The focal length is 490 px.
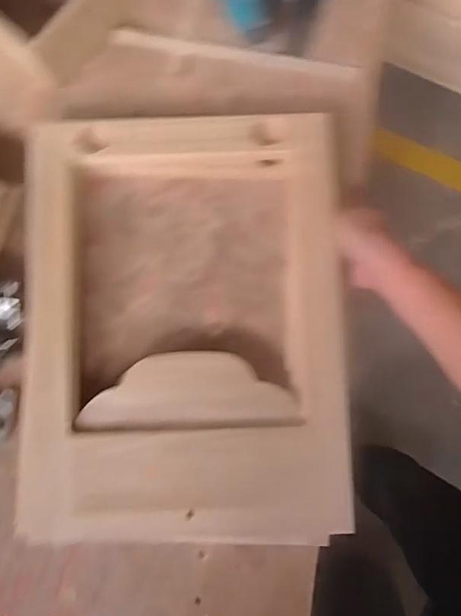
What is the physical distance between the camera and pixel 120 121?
1.882 feet

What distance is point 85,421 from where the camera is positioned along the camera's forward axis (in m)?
0.566

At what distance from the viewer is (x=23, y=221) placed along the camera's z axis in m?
0.571

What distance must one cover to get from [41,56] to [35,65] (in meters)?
0.012

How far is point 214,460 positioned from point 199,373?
99 millimetres

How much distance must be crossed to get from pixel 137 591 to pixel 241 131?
555mm

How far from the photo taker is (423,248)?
1.258 m

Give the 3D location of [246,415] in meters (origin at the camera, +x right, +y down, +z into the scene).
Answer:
(0.018, 0.123, 0.578)

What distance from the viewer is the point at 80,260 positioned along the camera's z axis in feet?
1.913

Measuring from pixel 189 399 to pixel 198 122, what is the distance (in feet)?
1.088

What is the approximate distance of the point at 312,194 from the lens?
1.859 ft

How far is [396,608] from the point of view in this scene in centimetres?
78.0

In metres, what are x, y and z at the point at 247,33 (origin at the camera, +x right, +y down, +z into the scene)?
(0.021, -0.343, 0.581)

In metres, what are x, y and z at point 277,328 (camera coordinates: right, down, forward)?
(0.057, 0.024, 0.593)

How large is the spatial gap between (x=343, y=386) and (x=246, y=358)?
11.8 centimetres

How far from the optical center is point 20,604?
23.64 inches

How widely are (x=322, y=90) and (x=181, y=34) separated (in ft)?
0.646

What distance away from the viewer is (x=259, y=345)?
59.5 cm
